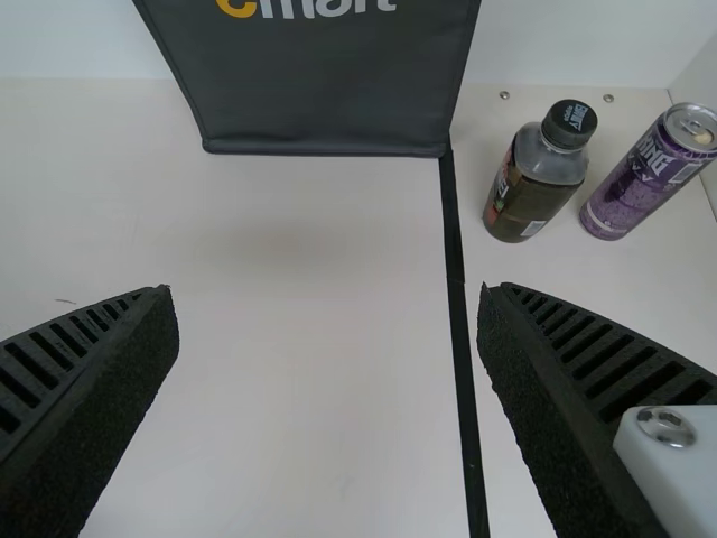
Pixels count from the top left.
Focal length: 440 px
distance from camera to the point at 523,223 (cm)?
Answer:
45.0
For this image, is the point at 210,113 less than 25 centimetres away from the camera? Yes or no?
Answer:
no
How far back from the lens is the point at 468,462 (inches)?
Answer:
15.7
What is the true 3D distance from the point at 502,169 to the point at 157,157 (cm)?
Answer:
40.5
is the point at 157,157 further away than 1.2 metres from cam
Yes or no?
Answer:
no
